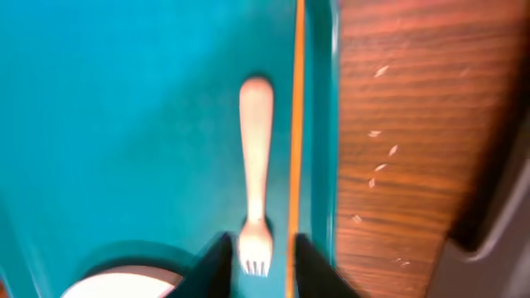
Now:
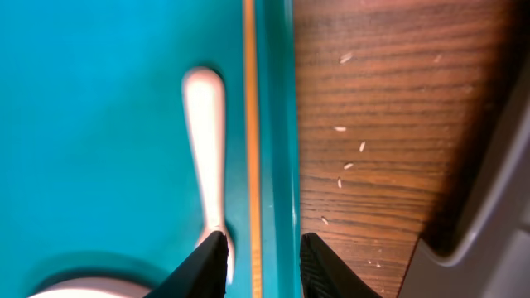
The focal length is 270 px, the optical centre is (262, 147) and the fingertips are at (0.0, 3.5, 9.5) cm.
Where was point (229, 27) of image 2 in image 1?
[282, 44]
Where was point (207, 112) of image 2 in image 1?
[258, 117]
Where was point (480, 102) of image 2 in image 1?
[503, 111]
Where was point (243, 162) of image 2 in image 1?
[286, 162]
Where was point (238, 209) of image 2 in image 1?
[278, 205]
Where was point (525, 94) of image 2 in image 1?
out of view
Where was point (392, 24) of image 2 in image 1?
[423, 43]
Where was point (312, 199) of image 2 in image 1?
[346, 198]
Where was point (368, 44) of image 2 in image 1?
[402, 59]
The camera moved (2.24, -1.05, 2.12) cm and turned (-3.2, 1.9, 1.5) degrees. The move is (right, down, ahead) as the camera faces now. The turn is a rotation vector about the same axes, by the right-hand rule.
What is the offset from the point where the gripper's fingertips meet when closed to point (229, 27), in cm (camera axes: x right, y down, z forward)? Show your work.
Same point in image 1: (282, 44)
Lens distortion: small
Without the rotation = (282, 44) rotated by (3.2, -1.9, -1.5) degrees = (270, 26)
Disparity in x = 270 - 229 = 41 px
Pixels from centre = 270 - 262 = 8 px
Depth = (focal length * move right - pixels from centre * move ahead) / disparity = (270 * 2.24 - 8 * 2.12) / 41 = (604.8 - 16.96) / 41 = 587.84 / 41 = 14.3 cm
Right of the camera = (x - centre x) * depth / focal length = (229 - 262) * 14.3 / 270 = -1.7 cm
Down from the camera = (y - centre y) * depth / focal length = (27 - 147) * 14.3 / 270 = -6.4 cm
From the fingertips = (right, down, depth) - fingertips = (-1.7, -6.4, 14.3) - (0.0, 3.5, 9.5) = (-1.7, -9.9, 4.8) cm
Is that point where the fingertips would close? no
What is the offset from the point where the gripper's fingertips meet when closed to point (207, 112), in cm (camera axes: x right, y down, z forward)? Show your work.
Same point in image 1: (258, 117)
Lens distortion: small
Without the rotation = (258, 117) rotated by (3.2, -1.9, -1.5) degrees = (248, 102)
Disparity in x = 248 - 207 = 41 px
Pixels from centre = 248 - 262 = -14 px
Depth = (focal length * move right - pixels from centre * move ahead) / disparity = (270 * 2.24 - (-14) * 2.12) / 41 = (604.8 - (-29.68)) / 41 = 634.48 / 41 = 15.5 cm
Right of the camera = (x - centre x) * depth / focal length = (207 - 262) * 15.5 / 270 = -3.2 cm
Down from the camera = (y - centre y) * depth / focal length = (112 - 147) * 15.5 / 270 = -2.0 cm
From the fingertips = (right, down, depth) - fingertips = (-3.2, -2.0, 15.5) - (0.0, 3.5, 9.5) = (-3.2, -5.5, 6.0) cm
Is that point where the fingertips would close? no
